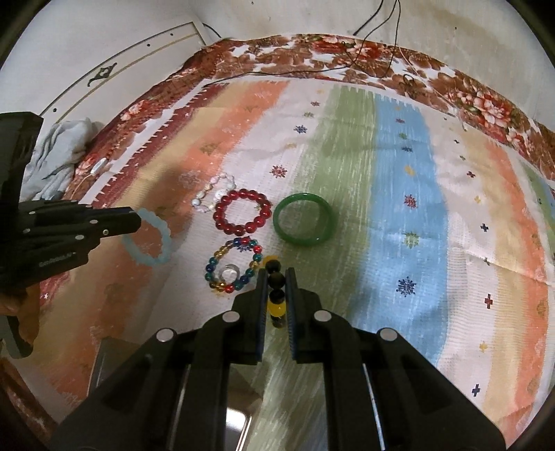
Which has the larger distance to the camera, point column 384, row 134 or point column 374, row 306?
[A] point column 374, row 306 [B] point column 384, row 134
B
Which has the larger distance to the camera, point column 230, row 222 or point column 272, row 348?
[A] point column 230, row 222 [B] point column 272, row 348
A
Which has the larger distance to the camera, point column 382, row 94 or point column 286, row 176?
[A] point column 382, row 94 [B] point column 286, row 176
A
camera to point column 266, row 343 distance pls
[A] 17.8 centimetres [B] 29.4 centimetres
A
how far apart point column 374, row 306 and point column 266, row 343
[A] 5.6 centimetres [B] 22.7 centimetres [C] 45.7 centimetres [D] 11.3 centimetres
D
